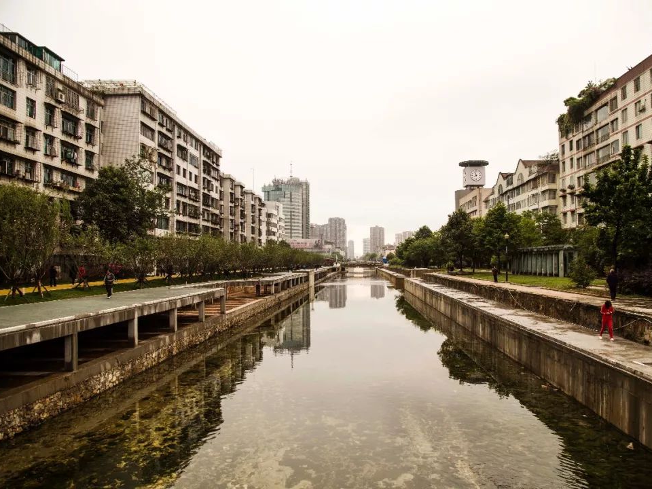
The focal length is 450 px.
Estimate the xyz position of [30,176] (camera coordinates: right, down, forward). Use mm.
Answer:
(-30242, -6985, 46479)

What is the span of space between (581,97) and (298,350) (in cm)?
6187

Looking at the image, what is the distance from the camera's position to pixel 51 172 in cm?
4992

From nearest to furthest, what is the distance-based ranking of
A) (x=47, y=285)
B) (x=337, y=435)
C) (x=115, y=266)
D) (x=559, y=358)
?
(x=337, y=435)
(x=559, y=358)
(x=47, y=285)
(x=115, y=266)

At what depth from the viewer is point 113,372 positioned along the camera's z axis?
704 inches

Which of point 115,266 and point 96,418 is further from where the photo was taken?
point 115,266

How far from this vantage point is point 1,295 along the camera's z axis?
2794 centimetres

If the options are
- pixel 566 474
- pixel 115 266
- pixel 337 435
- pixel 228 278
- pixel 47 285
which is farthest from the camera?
pixel 228 278

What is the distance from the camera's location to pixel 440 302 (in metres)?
43.0

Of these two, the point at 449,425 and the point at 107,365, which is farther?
the point at 107,365

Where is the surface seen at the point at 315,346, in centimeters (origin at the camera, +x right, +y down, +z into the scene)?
(-68, 663, 2918)

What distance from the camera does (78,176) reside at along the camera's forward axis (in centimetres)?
5472

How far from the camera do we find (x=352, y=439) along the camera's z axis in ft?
43.2

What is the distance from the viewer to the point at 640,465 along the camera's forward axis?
10475mm

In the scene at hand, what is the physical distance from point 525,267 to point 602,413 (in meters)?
49.5

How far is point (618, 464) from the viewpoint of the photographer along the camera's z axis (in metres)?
10.8

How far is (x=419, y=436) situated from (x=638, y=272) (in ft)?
67.8

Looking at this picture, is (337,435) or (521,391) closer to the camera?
(337,435)

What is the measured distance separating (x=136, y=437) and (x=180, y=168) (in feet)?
221

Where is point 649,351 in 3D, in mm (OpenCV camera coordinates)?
(10109, 3341, 13708)

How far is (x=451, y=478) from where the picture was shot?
35.1 feet

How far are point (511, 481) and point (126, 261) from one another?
3621cm

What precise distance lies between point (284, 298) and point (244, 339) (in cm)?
2685
